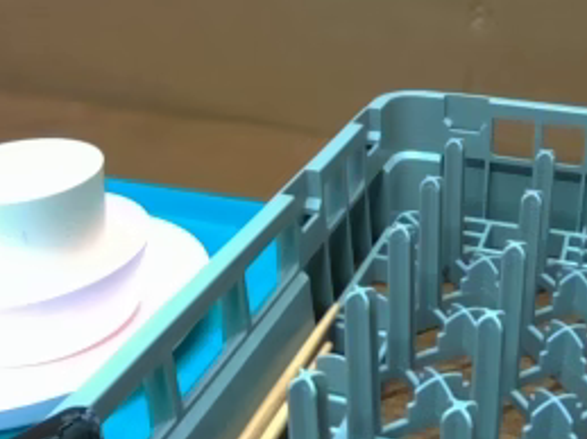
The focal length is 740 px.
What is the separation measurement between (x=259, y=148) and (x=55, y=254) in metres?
0.296

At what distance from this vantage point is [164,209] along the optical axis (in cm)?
55.0

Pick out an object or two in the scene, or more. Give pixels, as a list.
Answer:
- thin pale wooden stick [277,424]

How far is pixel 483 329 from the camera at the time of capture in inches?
10.89

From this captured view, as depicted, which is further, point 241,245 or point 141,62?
point 141,62

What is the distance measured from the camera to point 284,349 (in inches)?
14.10

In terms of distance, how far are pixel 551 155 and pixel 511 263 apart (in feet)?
0.412

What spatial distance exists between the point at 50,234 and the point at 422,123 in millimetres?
223

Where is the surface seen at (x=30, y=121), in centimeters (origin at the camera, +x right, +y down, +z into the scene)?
(-24.3, -9.5, 76.3)

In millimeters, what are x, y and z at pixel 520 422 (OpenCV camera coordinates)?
(105, 95, 334)

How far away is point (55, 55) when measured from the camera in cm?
80.9

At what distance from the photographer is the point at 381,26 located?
61.4 centimetres

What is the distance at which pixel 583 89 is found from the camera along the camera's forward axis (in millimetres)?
554

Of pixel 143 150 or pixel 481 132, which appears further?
pixel 143 150

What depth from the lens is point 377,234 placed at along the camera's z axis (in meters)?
0.482

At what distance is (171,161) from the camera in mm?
655

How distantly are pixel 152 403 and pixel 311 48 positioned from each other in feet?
1.446

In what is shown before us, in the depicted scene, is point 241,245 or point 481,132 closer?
point 241,245
